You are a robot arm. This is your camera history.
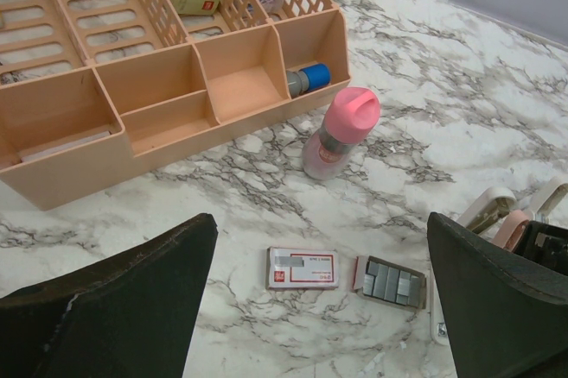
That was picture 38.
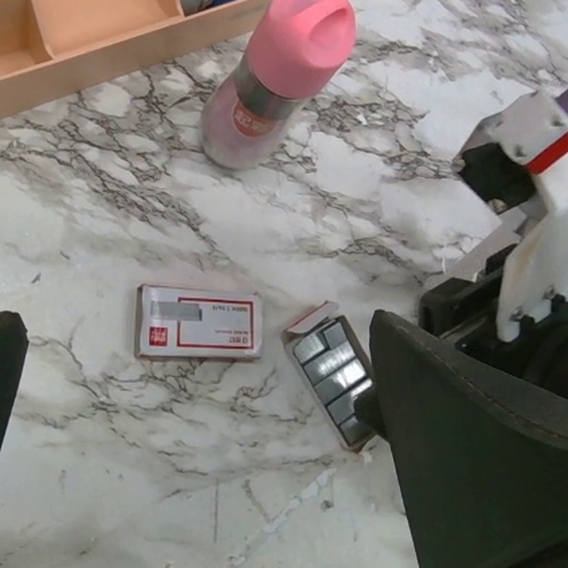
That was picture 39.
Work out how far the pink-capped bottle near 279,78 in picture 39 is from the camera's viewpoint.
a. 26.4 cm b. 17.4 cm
a.

